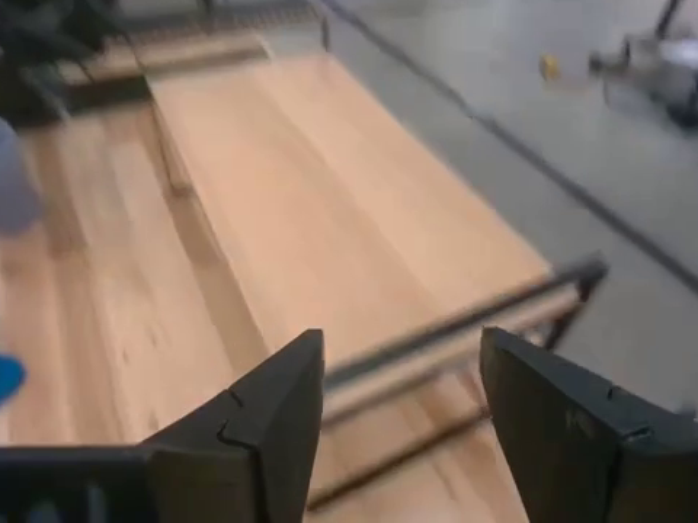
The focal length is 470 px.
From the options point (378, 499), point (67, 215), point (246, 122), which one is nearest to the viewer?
point (378, 499)

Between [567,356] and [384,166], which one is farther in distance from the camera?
[567,356]

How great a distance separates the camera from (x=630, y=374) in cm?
143.1

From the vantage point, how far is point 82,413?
1.282 ft

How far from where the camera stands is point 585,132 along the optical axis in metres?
2.380

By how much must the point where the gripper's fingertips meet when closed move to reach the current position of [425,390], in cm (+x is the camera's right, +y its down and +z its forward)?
(5.5, 9.5, 31.0)

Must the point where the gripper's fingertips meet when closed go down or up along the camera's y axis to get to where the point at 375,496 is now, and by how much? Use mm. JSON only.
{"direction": "down", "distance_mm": 160}

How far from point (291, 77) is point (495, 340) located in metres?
0.454

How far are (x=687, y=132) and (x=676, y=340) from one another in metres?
1.459

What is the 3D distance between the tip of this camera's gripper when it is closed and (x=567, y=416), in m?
0.045

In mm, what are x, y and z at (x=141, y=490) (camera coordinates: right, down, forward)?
(-16, 18, 37)

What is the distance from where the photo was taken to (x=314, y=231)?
0.336 metres

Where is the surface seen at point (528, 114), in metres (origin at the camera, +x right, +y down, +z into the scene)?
(0.945, -0.776, 2.468)

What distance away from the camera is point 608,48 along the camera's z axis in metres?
2.982

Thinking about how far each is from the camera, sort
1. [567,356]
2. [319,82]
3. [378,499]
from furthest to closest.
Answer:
1. [567,356]
2. [319,82]
3. [378,499]

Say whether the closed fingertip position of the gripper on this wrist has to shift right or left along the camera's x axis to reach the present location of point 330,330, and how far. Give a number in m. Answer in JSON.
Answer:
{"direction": "left", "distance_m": 0.023}

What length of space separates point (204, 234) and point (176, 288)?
0.081 meters

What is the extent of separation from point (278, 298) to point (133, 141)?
0.480m

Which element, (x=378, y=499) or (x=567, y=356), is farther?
(x=567, y=356)

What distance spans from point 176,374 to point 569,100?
2750mm

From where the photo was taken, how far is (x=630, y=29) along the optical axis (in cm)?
315.4

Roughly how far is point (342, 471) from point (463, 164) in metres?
1.942

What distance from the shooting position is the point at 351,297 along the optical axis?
11.68 inches

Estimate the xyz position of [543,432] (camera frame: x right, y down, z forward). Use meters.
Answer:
(0.032, 0.028, 0.077)

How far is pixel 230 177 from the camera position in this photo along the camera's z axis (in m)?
0.374

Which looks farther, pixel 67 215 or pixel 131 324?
pixel 67 215

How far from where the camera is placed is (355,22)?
3165mm
